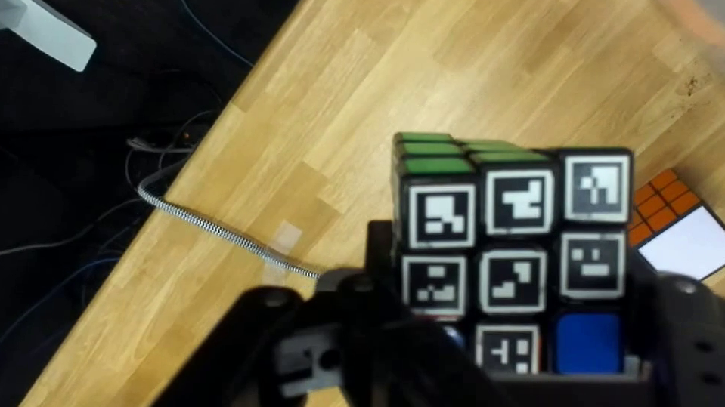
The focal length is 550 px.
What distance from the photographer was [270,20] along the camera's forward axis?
42.50 inches

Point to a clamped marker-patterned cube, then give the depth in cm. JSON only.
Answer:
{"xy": [515, 237], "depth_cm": 13.3}

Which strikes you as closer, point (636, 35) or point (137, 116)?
point (636, 35)

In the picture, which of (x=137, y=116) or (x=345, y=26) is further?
(x=137, y=116)

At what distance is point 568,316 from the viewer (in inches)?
5.20

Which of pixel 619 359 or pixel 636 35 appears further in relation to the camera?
pixel 636 35

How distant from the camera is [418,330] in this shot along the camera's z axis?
0.099 metres

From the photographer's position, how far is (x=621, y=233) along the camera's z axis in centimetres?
13.1

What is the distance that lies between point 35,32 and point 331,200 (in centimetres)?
95.2

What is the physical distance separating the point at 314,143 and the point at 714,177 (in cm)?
30.6

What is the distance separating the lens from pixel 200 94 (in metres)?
1.153

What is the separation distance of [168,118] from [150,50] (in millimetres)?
142

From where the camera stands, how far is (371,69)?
396mm

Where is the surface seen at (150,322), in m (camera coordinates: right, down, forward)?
(-0.190, 0.107, 0.515)

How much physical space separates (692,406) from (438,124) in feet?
1.132

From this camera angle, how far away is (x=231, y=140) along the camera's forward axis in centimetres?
43.1

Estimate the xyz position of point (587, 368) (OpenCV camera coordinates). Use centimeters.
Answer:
(5.5, 4.0, 13.3)

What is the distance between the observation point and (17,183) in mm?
1254
